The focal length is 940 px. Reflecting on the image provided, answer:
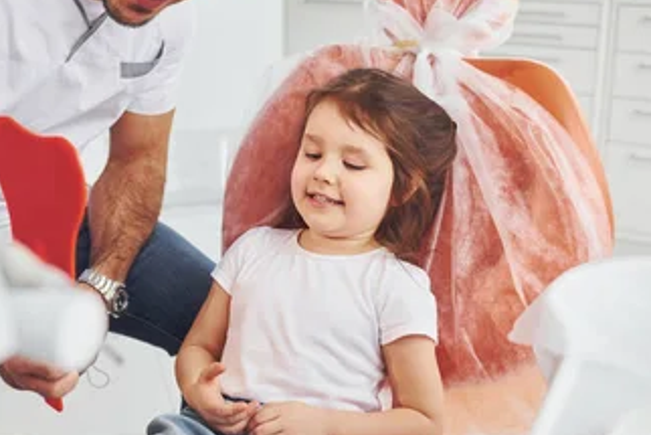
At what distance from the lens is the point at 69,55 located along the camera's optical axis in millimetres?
1023

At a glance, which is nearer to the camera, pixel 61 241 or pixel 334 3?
pixel 61 241

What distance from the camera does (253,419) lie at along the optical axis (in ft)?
3.46

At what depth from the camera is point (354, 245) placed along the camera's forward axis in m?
1.19

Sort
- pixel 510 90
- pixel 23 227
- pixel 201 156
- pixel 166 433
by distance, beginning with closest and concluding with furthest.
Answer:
pixel 23 227 < pixel 166 433 < pixel 510 90 < pixel 201 156

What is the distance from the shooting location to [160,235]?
136cm

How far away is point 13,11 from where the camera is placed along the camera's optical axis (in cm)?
97

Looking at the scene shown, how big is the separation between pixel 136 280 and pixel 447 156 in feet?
1.54

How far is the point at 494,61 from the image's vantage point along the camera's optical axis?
1.30 metres

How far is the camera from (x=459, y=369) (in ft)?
4.00

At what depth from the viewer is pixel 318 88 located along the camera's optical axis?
121 centimetres

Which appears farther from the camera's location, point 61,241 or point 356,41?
point 356,41

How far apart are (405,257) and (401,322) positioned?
0.11 meters

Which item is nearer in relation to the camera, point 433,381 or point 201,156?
point 433,381

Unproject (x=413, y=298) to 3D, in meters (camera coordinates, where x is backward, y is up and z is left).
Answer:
(-1.13, -0.09, -0.10)

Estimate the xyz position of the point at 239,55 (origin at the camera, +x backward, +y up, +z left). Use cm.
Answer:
(-287, 50, 26)

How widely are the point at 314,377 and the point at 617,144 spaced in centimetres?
190

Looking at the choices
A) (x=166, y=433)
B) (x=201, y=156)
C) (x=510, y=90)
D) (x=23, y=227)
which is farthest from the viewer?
(x=201, y=156)

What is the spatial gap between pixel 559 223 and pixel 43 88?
619 mm

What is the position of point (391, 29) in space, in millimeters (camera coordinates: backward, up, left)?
(-1228, 245, -85)

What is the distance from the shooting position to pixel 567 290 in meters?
0.62

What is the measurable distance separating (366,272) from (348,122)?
0.18 meters

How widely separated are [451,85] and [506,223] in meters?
0.18
